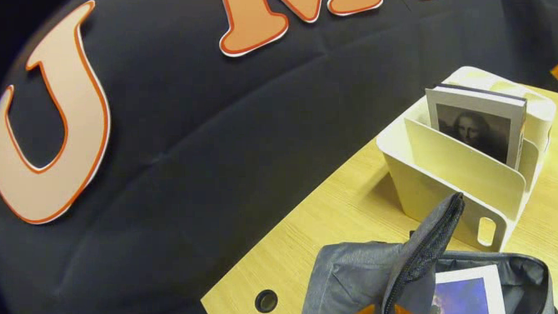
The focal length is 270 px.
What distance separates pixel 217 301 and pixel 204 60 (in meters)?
0.549

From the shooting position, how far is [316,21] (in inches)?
17.17

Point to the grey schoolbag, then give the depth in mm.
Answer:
(346, 281), 385 mm

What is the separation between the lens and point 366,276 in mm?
370

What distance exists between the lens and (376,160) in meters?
0.638

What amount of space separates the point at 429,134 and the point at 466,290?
0.971 ft

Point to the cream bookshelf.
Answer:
(458, 176)

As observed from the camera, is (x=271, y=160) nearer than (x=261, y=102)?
No

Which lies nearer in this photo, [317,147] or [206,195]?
[206,195]

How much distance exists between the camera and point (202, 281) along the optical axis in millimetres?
542

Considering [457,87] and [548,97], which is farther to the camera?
[548,97]

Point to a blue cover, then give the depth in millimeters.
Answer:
(469, 310), 235 millimeters

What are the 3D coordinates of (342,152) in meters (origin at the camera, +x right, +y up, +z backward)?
(0.159, 0.013, -0.656)

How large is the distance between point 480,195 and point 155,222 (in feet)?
1.891

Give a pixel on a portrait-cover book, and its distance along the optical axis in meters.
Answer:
[475, 127], 0.331 meters

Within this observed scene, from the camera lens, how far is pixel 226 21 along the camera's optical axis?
14.01 inches

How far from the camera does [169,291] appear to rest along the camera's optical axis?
0.485m

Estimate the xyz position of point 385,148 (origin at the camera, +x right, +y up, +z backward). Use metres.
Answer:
(0.161, 0.017, -0.386)

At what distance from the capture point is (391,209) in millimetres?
501

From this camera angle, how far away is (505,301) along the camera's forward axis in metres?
0.223

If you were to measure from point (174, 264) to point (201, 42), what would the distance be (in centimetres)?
44.0
